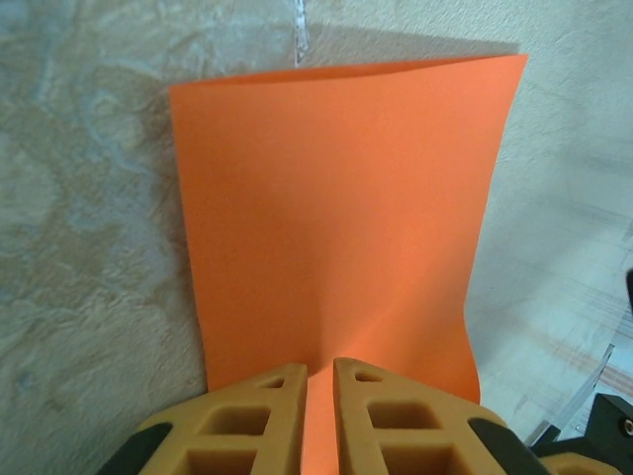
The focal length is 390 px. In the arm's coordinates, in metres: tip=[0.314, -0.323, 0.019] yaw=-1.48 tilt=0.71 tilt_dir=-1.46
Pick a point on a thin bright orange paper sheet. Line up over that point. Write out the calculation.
Thin bright orange paper sheet: at (334, 183)
Spot straight below the gripper: (312, 372)
Offset right in the picture ≈ 0.004 m
Offset up in the picture ≈ 0.048 m
Picture right, in the arm's axes = (cos(yaw), sin(yaw)) = (cos(-1.48), sin(-1.48)) = (0.091, -0.996)
Picture up, in the arm's axes = (-sin(yaw), cos(yaw)) = (0.996, 0.091)
Move = offset right × picture right + offset up × picture up = 0.004 × (0.091, -0.996) + 0.048 × (0.996, 0.091) = (0.048, 0.000) m
Goal = tip + move = (0.314, -0.323) + (0.048, 0.000) = (0.362, -0.323) m
Length of the move = √(0.048² + 0.000²) = 0.048 m
Lined up already (within 0.02 m)? 0.048 ≥ 0.02, so no
